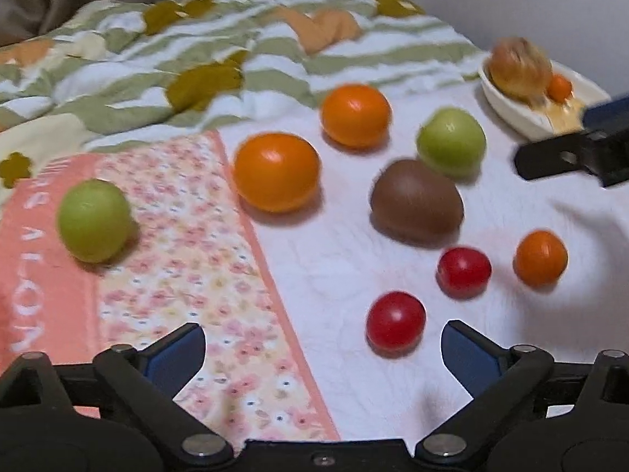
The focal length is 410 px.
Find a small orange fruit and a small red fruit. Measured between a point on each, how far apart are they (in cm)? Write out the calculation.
Small orange fruit: pixel (275, 166), depth ≈ 24.9 cm
Small red fruit: pixel (463, 272), depth ≈ 23.1 cm
Offset in the image plane ≈ 12.9 cm
Depth offset = 24.9 - 23.1 = 1.8 cm
Total distance = sqrt(offset in the image plane^2 + depth offset^2) = sqrt(12.9^2 + 1.8^2) = 13.0 cm
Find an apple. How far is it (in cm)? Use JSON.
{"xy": [451, 143], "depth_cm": 28.6}
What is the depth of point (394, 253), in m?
0.262
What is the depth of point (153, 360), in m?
0.105
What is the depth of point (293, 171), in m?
0.253
